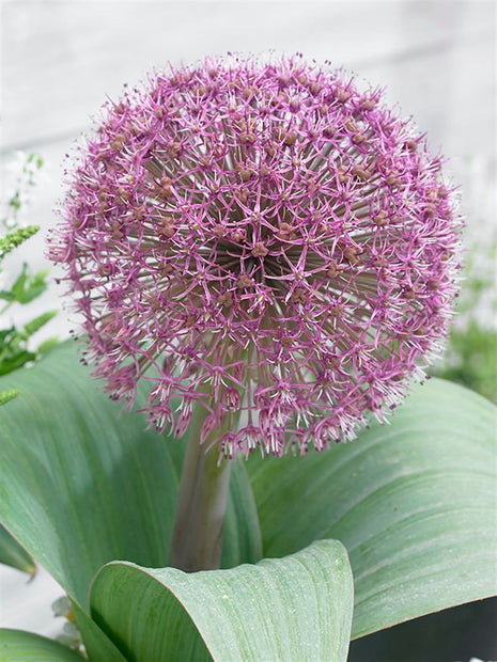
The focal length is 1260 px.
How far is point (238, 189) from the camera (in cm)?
42.1
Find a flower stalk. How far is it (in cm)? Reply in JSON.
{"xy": [201, 503], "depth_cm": 48.0}
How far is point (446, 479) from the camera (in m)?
0.507
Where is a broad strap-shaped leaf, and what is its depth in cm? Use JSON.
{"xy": [230, 609], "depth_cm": 39.8}
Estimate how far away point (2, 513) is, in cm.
44.4
